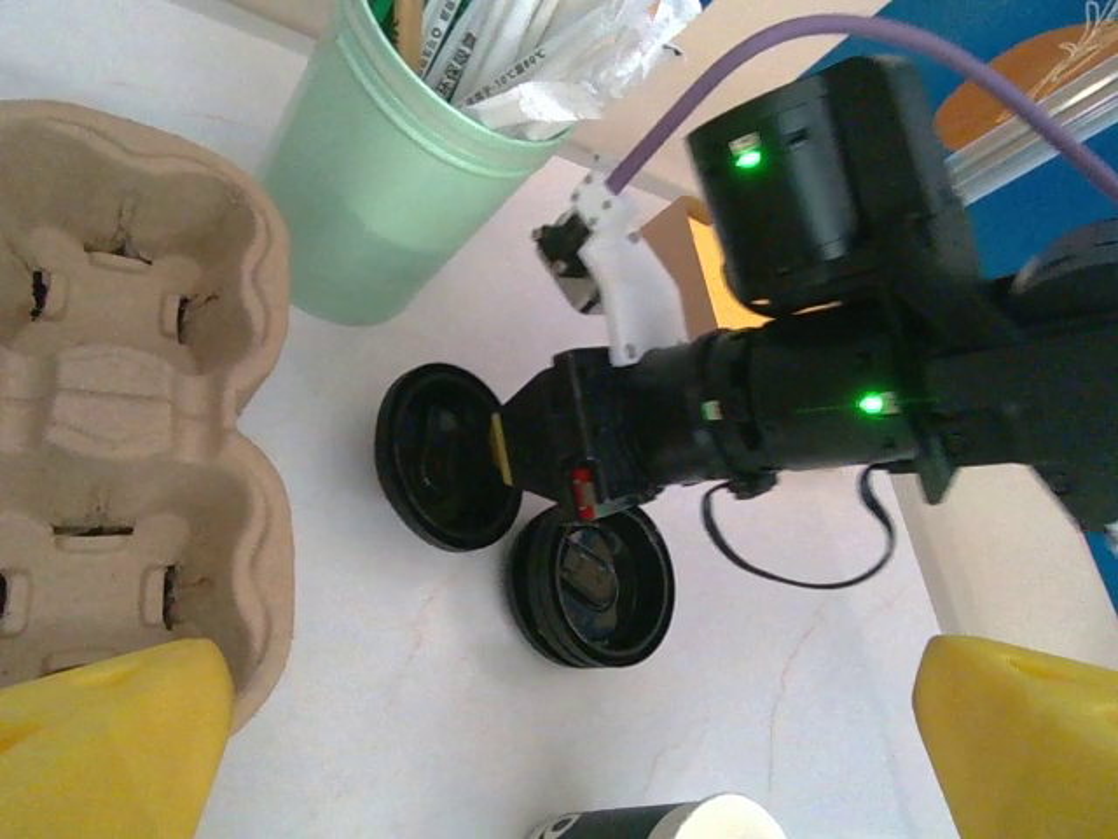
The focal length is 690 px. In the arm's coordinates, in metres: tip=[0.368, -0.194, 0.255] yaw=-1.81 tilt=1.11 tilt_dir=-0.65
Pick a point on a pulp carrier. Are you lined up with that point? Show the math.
Pulp carrier: at (123, 350)
Spot straight below the gripper: (175, 757)
Gap right in the picture ≈ -0.061 m
Gap up in the picture ≈ 0.110 m
Picture right, in the arm's axes = (cos(yaw), sin(yaw)) = (cos(-1.81), sin(-1.81)) = (-0.237, -0.972)
Picture up, in the arm's axes = (-sin(yaw), cos(yaw)) = (0.972, -0.237)
Move = gap right * picture right + gap up * picture up = -0.061 * (-0.237, -0.972) + 0.110 * (0.972, -0.237) = (0.121, 0.033) m
Target = tip + move = (0.368, -0.194) + (0.121, 0.033) = (0.489, -0.161) m
Distance to move = sqrt(0.121^2 + 0.033^2) = 0.125 m
Lined up (within 0.02 m)? 0.125 >= 0.02, so no
